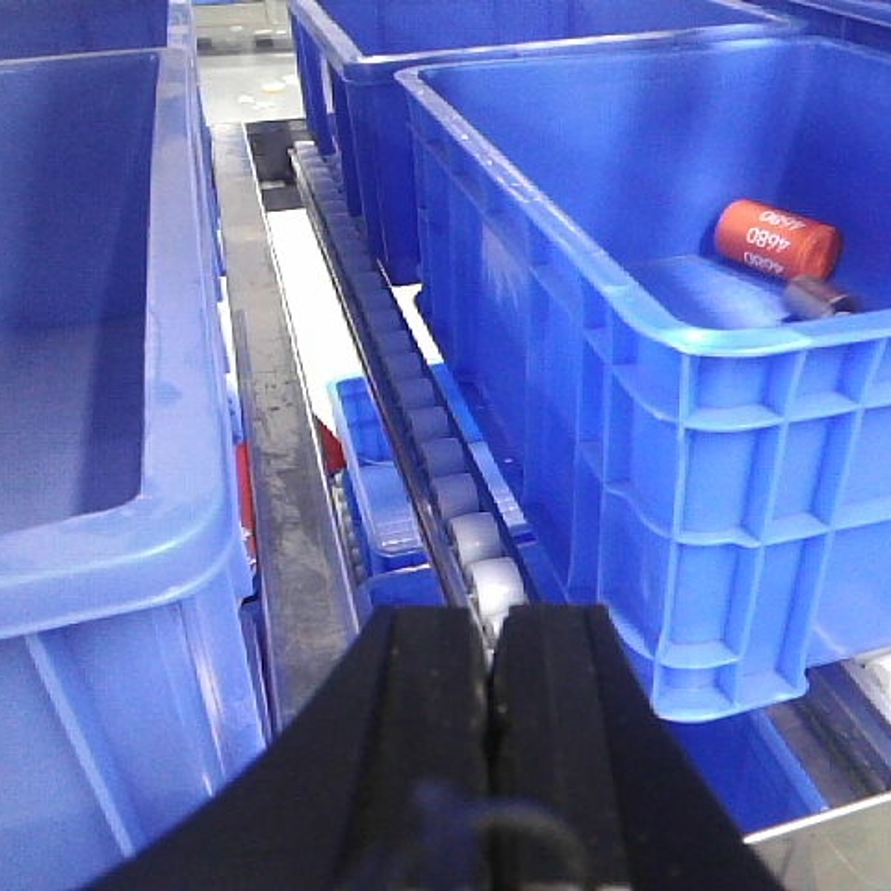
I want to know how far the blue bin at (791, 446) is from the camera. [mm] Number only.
290

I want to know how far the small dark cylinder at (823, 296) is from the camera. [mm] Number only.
629

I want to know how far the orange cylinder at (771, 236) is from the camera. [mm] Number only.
663

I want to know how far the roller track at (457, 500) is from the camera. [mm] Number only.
472

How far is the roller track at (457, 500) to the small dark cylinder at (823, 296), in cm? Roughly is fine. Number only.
32

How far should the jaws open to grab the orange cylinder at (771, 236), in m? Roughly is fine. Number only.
0.05

